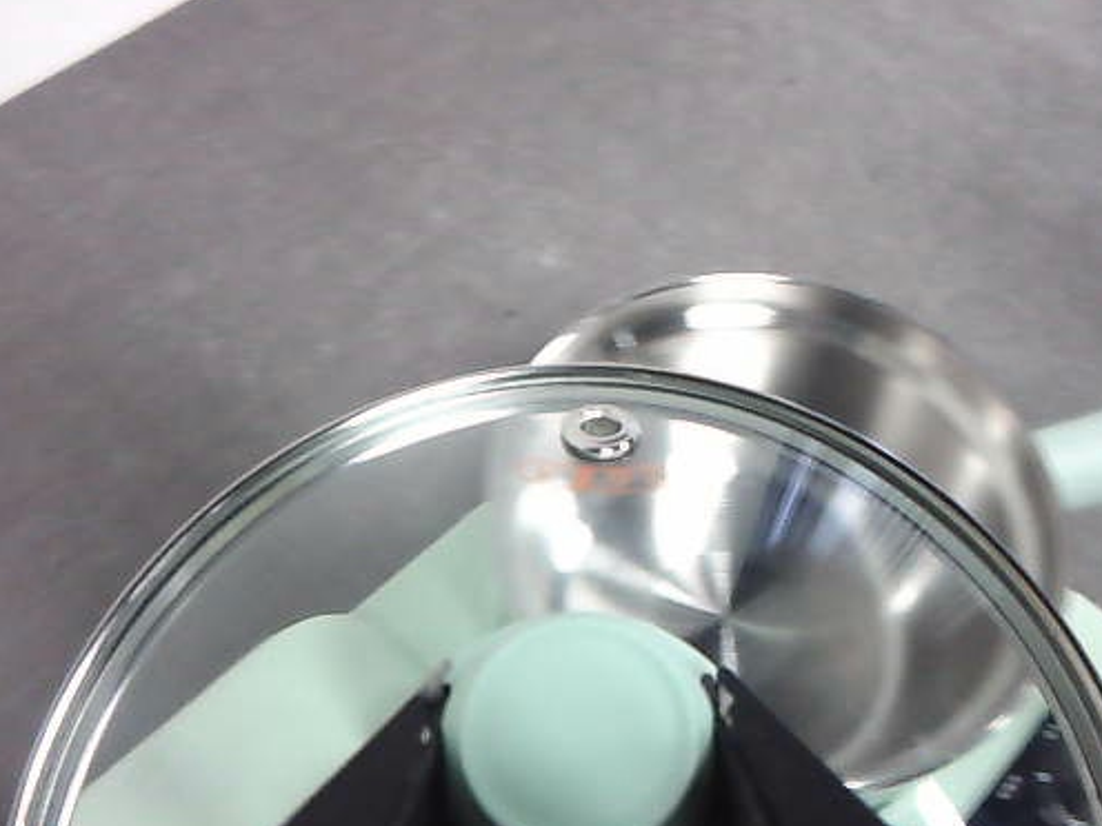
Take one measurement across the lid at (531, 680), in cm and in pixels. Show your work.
Actual span ≈ 15.1 cm
Edge pixels: (67, 680), (1096, 680)
Span in the image = 1096 - 67 = 1029 px
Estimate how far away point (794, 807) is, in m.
0.09
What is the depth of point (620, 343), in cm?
29.1
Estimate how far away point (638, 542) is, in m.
0.17
